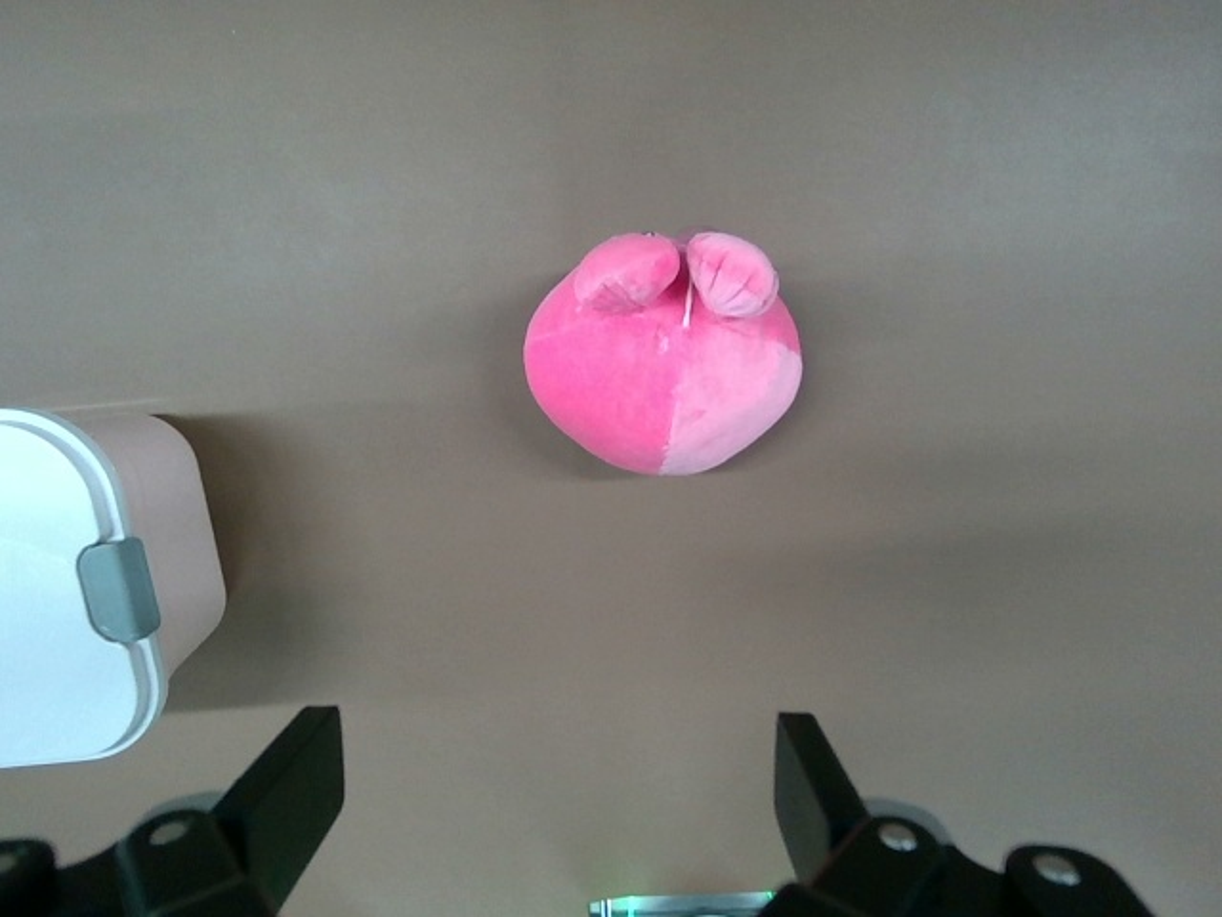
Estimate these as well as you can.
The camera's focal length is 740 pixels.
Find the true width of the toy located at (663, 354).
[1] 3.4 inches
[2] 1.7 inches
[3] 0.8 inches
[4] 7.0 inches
[4] 7.0 inches
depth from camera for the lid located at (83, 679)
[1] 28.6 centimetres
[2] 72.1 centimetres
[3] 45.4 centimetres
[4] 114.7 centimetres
[3] 45.4 centimetres
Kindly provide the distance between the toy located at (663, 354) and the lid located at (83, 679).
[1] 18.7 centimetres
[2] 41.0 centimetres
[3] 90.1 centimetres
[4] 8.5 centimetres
[2] 41.0 centimetres
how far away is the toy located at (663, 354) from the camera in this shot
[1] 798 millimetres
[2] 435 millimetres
[2] 435 millimetres
